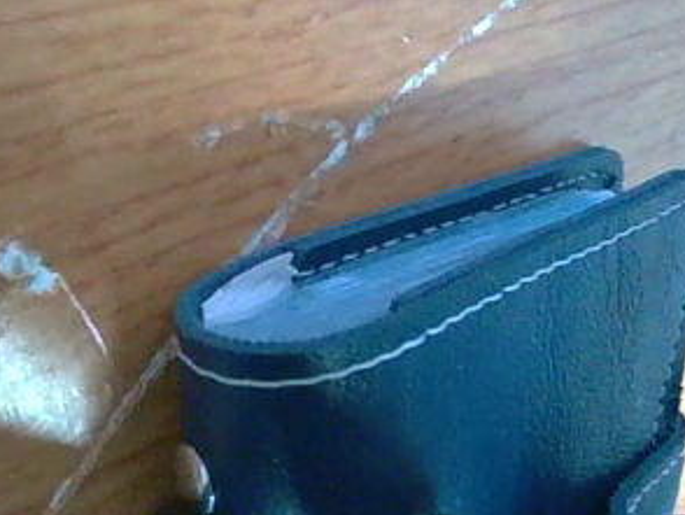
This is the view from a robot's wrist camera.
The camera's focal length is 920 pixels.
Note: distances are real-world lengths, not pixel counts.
A straight line from the spot at pixel (371,322) to the spot at pixel (189,299) would be 17 mm long.
The distance between the lens and the spot at pixel (676,397) is 128 mm.
Relative to the camera, the spot at pixel (625,52) sits at a depth of 125 mm.
The vector from the spot at pixel (355,159) to the spot at pixel (625,52) has a length of 49 mm.
From the viewpoint of this photo, the spot at pixel (378,276) is 90 mm away.
